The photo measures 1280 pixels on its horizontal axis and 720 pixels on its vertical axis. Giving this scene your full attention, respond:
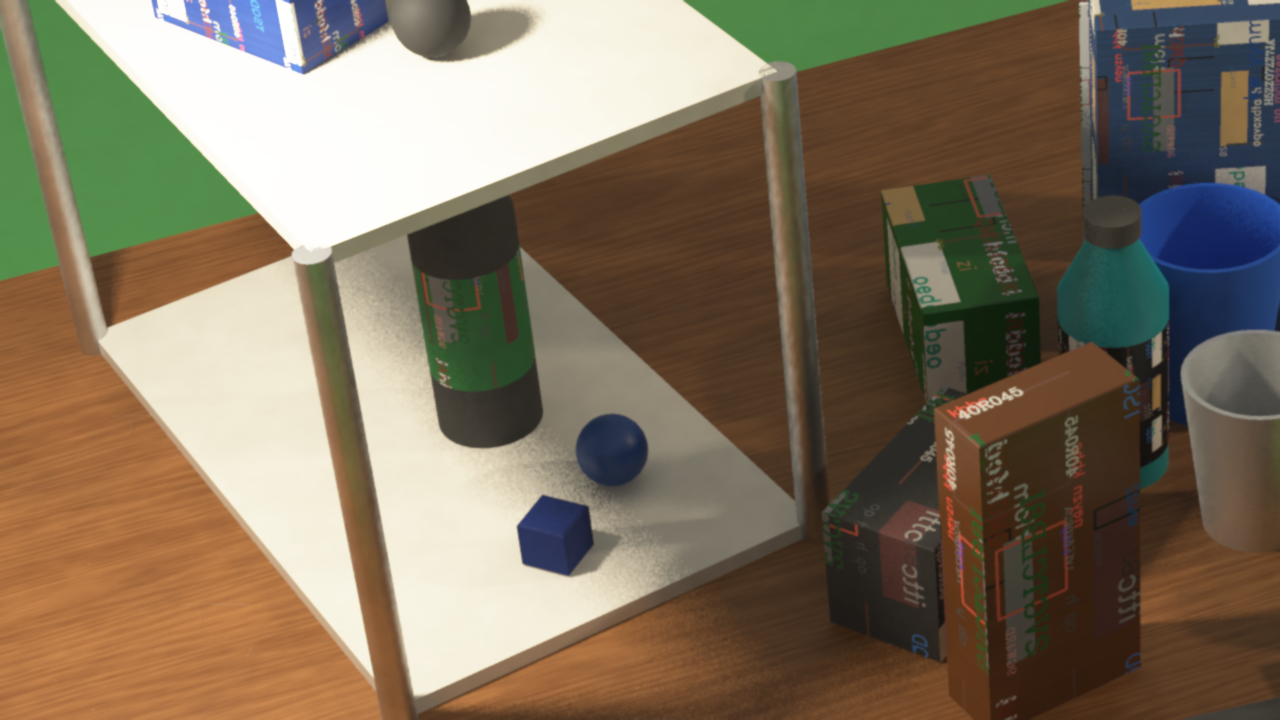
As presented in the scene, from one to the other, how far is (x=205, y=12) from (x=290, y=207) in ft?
0.57

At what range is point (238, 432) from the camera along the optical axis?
179.9 centimetres

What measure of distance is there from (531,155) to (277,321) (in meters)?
0.44

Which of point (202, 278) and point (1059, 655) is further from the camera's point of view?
point (202, 278)

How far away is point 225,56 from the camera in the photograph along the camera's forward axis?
158.7 centimetres

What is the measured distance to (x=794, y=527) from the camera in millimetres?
1680

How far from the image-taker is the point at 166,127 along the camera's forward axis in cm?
350.5

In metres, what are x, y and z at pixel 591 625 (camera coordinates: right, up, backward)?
(-0.025, -0.138, -1.637)

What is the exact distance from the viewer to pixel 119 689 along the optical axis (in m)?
1.64

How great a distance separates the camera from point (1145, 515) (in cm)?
167.5

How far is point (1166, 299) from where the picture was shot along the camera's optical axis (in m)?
1.64

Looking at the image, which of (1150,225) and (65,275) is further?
(65,275)

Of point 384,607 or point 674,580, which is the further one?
point 674,580

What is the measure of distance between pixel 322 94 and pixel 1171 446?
0.51m

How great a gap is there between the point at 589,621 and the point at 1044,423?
0.978 feet

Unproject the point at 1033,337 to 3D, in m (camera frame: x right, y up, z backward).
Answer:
(0.219, 0.013, -1.747)

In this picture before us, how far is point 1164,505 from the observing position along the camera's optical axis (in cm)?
168.1

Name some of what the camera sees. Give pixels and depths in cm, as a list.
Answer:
- block (555, 535): 165.0 cm
